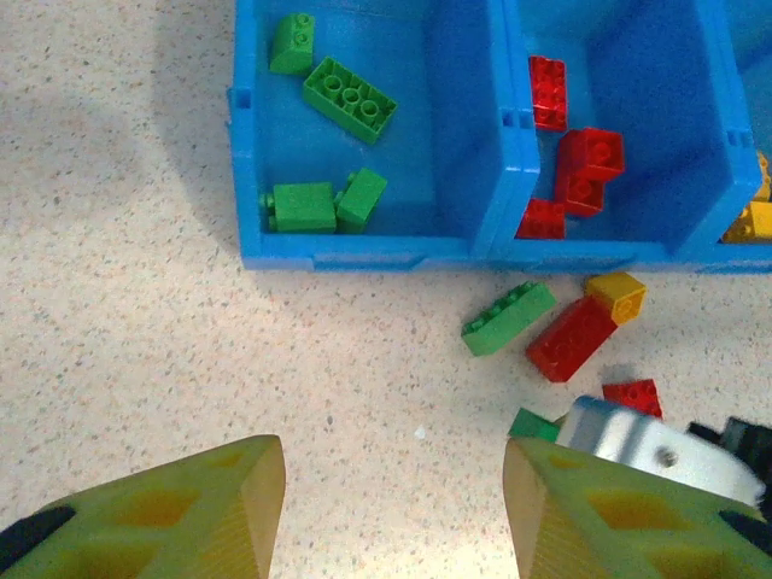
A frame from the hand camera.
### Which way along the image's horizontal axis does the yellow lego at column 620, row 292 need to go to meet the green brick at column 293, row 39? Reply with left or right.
left

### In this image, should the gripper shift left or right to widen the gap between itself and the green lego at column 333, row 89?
right

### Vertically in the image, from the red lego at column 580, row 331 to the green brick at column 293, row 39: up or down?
up

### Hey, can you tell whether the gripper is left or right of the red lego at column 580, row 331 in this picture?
left

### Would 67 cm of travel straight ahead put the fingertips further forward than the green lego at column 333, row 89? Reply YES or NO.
YES

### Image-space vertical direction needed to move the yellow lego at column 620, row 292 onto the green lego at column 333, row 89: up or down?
up

